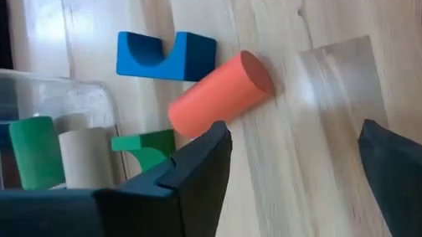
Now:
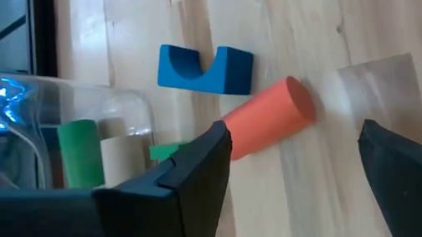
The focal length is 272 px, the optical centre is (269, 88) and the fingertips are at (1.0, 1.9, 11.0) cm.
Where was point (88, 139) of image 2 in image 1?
[46, 135]
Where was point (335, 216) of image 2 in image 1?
[300, 201]
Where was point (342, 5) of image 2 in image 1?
out of view
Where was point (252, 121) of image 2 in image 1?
[207, 97]
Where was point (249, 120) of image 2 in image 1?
[204, 97]
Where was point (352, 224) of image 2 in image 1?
[316, 208]
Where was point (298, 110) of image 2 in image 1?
[254, 84]
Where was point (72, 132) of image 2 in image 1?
[26, 128]
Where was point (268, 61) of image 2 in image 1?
[230, 46]
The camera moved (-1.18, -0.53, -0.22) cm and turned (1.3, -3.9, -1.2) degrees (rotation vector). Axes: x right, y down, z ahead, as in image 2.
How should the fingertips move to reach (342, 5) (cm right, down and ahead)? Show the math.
Match in image 1: out of view, so can't triangulate
Depth by eye ≈ 16.3 cm
Right of the camera = (x - centre x) × depth / focal length = (342 - 269) × 16.3 / 272 = 4.4 cm
Down from the camera = (y - centre y) × depth / focal length = (5 - 88) × 16.3 / 272 = -5.0 cm
From the fingertips = (right, down, depth) - fingertips = (4.4, -5.0, 16.3) - (1.0, 1.9, 11.0) = (3.4, -6.9, 5.3) cm
Between the fingers? no
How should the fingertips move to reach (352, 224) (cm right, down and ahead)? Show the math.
Match in image 1: (316, 208)
Lens distortion: small
With the camera's turn undone = (316, 208) rotated by (-1.3, 3.9, 1.2) degrees = (333, 218)
Parallax in x = 333 - 352 = -19 px
Pixels from centre = 333 - 269 = 64 px
Depth = (focal length × move right - pixels from centre × move ahead) / parallax = (272 × (-1.18) - 64 × (-0.22)) / (-19) = (-320.96 - (-14.08)) / (-19) = -306.88 / (-19) = 16.2 cm
Right of the camera = (x - centre x) × depth / focal length = (352 - 269) × 16.2 / 272 = 4.9 cm
Down from the camera = (y - centre y) × depth / focal length = (224 - 88) × 16.2 / 272 = 8.1 cm
From the fingertips = (right, down, depth) - fingertips = (4.9, 8.1, 16.2) - (1.0, 1.9, 11.0) = (3.9, 6.2, 5.2) cm
Between the fingers? no
